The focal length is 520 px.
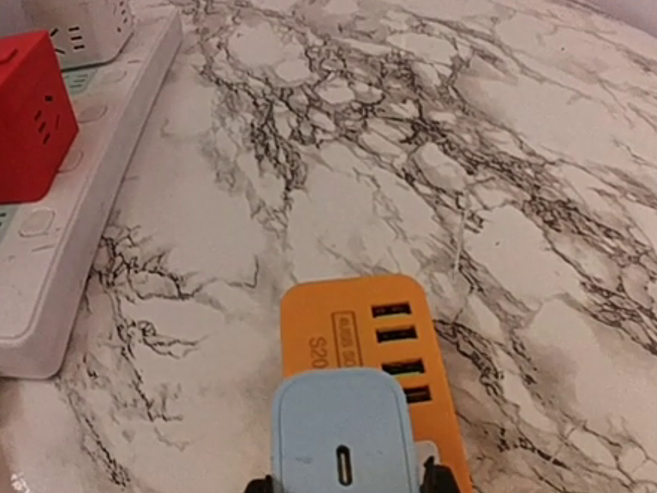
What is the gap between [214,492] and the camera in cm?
15.4

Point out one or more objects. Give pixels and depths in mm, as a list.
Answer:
- white power strip (27, 260): 184 mm
- orange power strip (341, 305): 167 mm
- blue plug (344, 469): 91 mm

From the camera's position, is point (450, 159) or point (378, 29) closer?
point (450, 159)

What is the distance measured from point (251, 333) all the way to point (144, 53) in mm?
209

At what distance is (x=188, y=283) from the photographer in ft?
0.704

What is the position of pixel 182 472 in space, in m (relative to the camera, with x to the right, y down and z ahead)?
(-0.049, 0.077, 0.159)

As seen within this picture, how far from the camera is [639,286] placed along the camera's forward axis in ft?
0.679

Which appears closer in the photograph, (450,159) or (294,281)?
(294,281)

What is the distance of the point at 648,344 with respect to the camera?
18.7 centimetres

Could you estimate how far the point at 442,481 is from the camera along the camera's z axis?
0.286 ft

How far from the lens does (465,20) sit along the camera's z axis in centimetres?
40.0

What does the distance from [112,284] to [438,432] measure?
15.2 centimetres

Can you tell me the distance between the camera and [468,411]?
173mm

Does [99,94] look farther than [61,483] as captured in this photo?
Yes

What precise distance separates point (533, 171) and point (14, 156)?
255mm

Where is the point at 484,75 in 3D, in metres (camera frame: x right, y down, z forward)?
(0.108, -0.117, 0.331)

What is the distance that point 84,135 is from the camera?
24.2 cm

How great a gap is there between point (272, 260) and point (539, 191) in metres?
0.140
